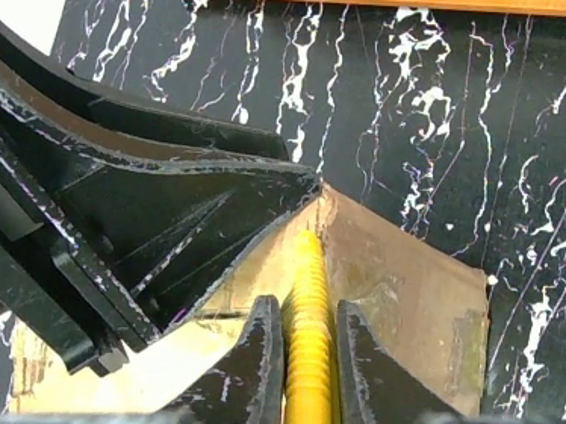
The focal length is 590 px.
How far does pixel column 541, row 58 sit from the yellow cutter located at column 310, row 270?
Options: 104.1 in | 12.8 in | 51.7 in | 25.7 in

12.8 in

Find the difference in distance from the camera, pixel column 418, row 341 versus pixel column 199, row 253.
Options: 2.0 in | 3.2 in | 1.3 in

3.2 in

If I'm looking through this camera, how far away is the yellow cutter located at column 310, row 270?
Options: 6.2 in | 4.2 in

6.2 in

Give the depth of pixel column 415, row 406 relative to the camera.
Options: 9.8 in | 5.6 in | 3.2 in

3.2 in

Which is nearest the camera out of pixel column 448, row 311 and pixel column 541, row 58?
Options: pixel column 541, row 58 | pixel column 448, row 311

pixel column 448, row 311

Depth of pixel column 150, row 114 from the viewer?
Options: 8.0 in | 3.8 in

8.0 in

